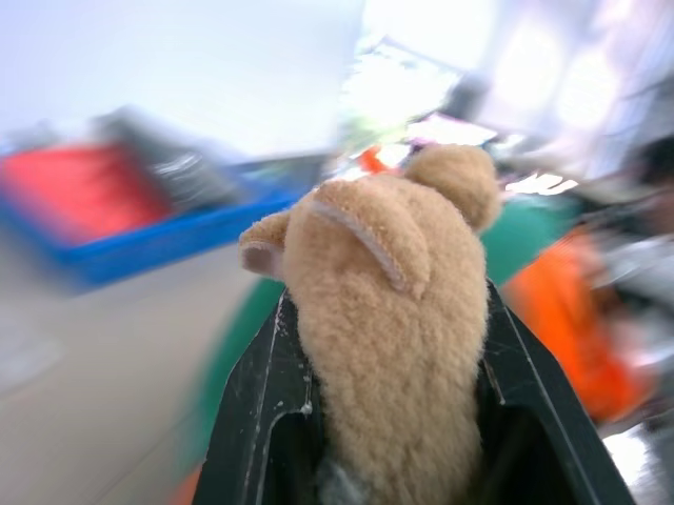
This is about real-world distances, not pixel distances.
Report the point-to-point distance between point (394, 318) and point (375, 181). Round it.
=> 1 in
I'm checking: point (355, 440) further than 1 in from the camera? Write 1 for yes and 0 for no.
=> 1
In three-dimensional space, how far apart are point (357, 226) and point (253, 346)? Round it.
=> 1 in
